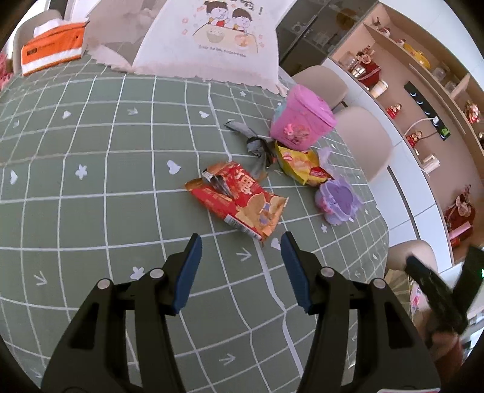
**Question:** Would it be incorrect to say the yellow wrapper at (299, 166) sits farther from the lens than the red snack wrapper at (239, 199)? Return JSON.
**Answer:** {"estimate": "no"}

**Question:** Suppose the picture is rotated 270 degrees counterclockwise. Is the crumpled purple plastic cup then in the top or bottom half? Return JSON.
**Answer:** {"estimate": "bottom"}

**Question:** To push the crumpled purple plastic cup toward the twisted grey-black wrapper at (257, 148), should I put my hand on the right or left side of the crumpled purple plastic cup, as seen from the camera? Return JSON.
**Answer:** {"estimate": "right"}

